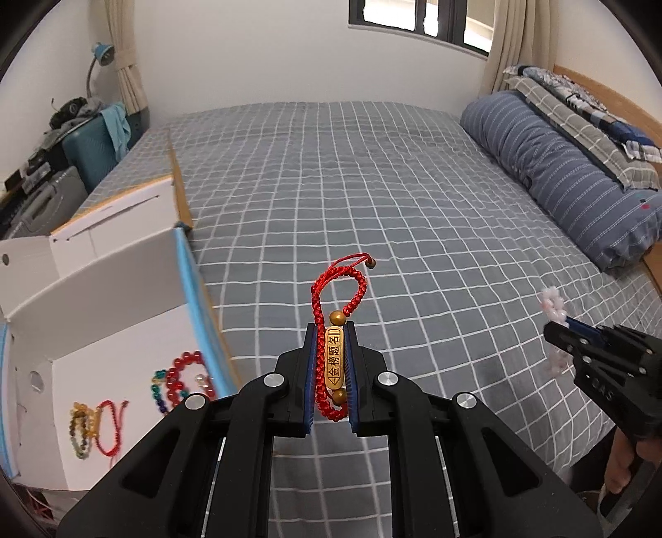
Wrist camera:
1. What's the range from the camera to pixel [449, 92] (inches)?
35.8 inches
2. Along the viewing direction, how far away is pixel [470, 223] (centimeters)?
46.4 centimeters
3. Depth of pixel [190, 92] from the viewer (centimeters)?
82.5 centimeters
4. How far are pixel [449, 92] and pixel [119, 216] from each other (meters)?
1.373 meters
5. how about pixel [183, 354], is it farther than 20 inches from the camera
no
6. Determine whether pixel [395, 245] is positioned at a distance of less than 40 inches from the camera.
yes
